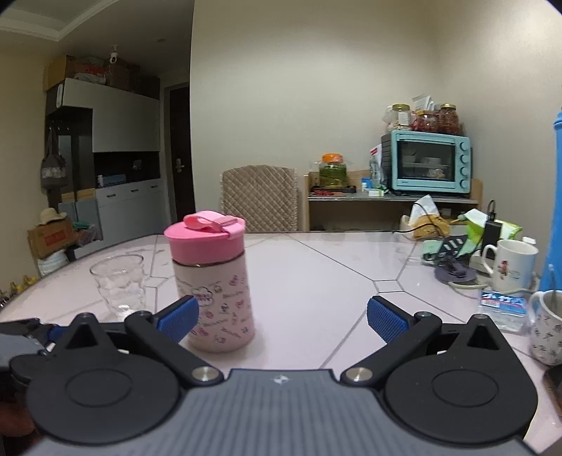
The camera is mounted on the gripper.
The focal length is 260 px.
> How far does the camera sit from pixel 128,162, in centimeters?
266.4 centimeters
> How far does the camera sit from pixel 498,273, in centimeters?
31.5 centimeters
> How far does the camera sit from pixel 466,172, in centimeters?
103.1 centimeters
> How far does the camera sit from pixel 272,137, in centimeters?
142.8 centimeters
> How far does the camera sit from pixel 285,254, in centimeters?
60.0 centimeters
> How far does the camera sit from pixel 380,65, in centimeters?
121.3 centimeters
